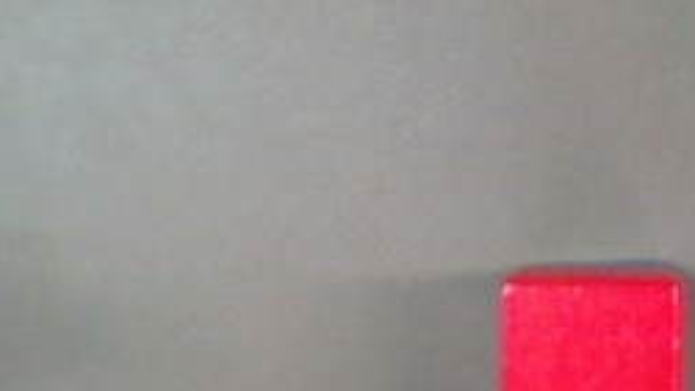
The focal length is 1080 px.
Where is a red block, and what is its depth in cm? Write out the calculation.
Position in the image: (585, 336)
Edge pixels: (499, 364), (682, 364)
Size in the image = 682 - 499 = 183 px
Actual size ≈ 5.1 cm
Distance from the camera = focal length · actual size / size in the image = 1080 · 5.1 / 183 = 30.1 cm
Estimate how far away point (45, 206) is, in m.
0.41
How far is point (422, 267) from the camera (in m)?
0.39
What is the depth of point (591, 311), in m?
0.30
